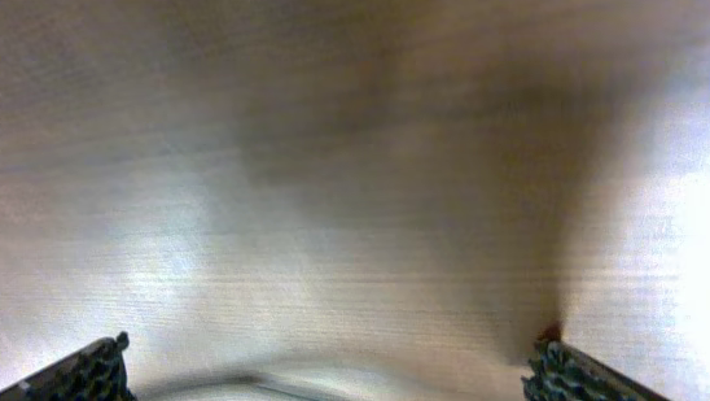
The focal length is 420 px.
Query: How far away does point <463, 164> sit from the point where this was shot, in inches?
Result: Approx. 3.3 in
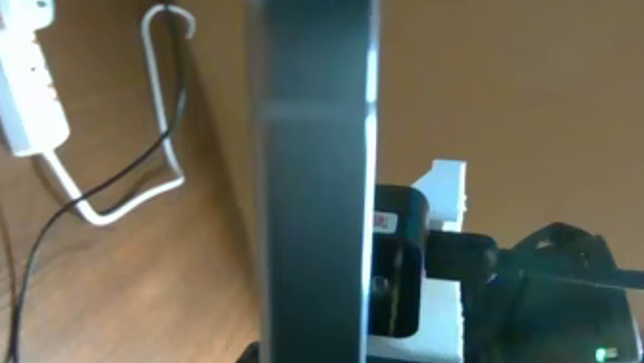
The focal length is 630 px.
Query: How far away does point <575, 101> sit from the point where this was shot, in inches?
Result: Approx. 33.5 in
